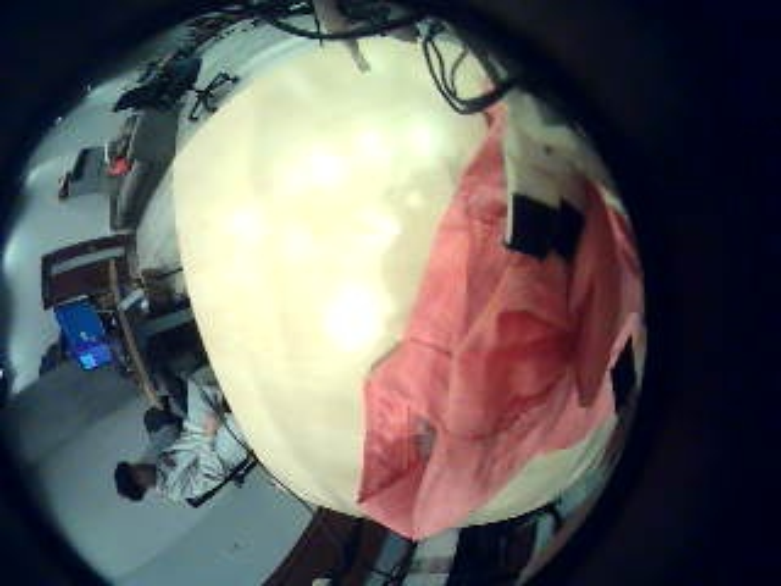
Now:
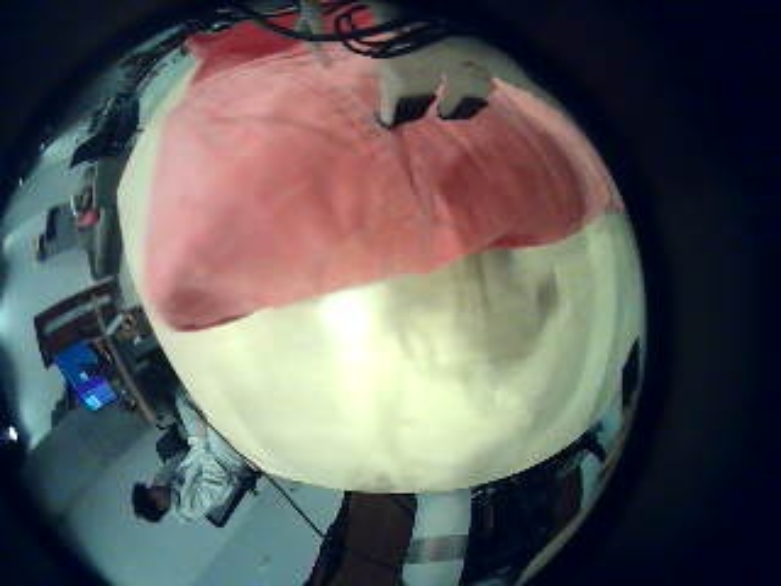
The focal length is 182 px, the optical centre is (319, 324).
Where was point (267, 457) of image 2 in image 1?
[308, 489]
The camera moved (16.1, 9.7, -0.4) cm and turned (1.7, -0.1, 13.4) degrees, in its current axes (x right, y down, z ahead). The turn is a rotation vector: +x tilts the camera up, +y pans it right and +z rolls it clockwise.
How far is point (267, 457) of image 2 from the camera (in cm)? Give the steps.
Match in image 1: (308, 489)
Lens distortion: too large to triangulate
Estimated depth: about 29.7 cm
